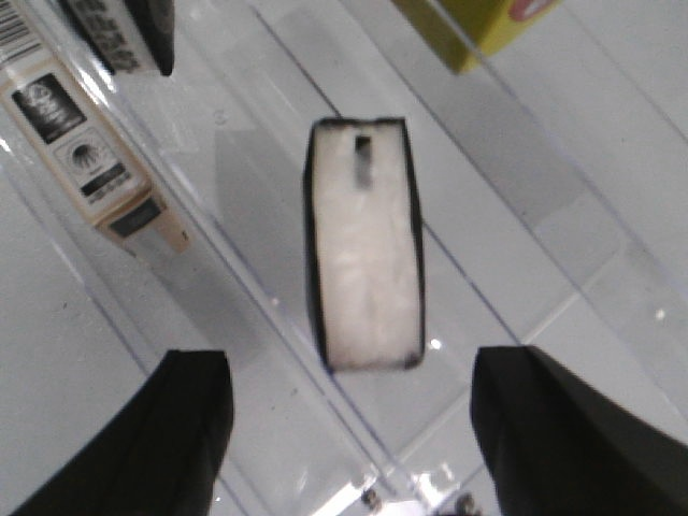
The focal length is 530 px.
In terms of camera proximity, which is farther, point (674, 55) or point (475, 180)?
point (674, 55)

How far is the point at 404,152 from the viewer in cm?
13.3

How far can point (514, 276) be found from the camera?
28.5 centimetres

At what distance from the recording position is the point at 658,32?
0.335 meters

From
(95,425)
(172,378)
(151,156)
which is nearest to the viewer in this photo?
(172,378)

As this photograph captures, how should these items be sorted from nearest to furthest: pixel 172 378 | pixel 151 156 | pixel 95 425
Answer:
1. pixel 172 378
2. pixel 95 425
3. pixel 151 156

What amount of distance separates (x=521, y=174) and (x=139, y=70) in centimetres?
20.6

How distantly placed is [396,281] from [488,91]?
21.9 cm

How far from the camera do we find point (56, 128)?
0.179m

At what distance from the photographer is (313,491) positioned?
0.248 metres

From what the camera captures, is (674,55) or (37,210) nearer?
(37,210)

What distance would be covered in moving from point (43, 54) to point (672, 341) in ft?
1.060

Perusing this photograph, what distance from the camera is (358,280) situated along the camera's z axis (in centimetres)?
12.3

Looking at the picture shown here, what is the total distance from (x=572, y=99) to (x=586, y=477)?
0.930 feet

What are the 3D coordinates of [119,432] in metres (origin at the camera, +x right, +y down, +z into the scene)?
(-0.036, 0.030, 0.086)

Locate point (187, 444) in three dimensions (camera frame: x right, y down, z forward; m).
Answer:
(-0.024, 0.032, 0.085)

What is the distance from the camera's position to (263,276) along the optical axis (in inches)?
10.49

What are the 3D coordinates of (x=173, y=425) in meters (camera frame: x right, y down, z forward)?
(-0.028, 0.030, 0.089)

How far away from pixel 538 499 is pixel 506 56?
11.25 inches

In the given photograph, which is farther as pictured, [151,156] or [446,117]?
[446,117]

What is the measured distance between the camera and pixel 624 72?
0.324 m

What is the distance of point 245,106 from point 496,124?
5.55 inches

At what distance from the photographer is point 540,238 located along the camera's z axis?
0.292 metres
